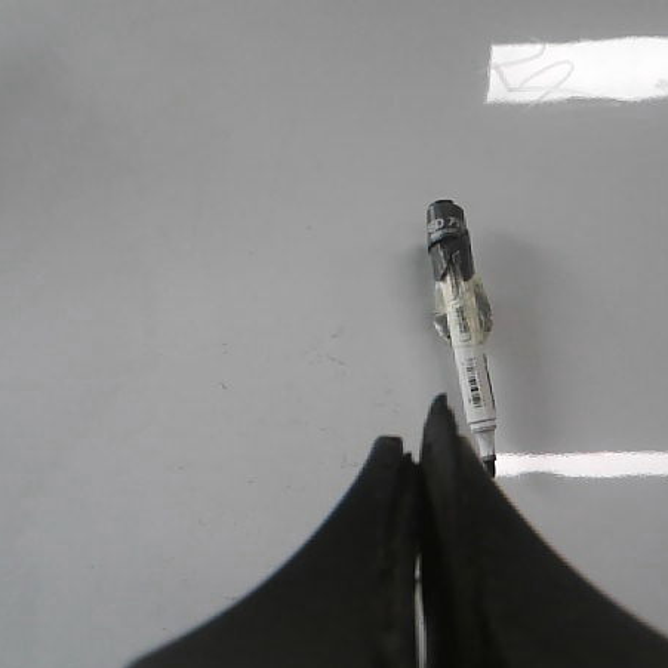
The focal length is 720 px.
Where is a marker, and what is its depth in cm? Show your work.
Location: (461, 304)
Edge pixels: (453, 203), (472, 437)
Size in the image = √((472 − 453)² + (437 − 203)²) = 235 px
Physical size ≈ 11.4 cm
Distance from the camera = focal length × physical size ÷ size in the image = 720 × 11.4 ÷ 235 = 34.9 cm
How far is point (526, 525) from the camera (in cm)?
9.4
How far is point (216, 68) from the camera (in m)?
0.410
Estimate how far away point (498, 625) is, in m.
0.068
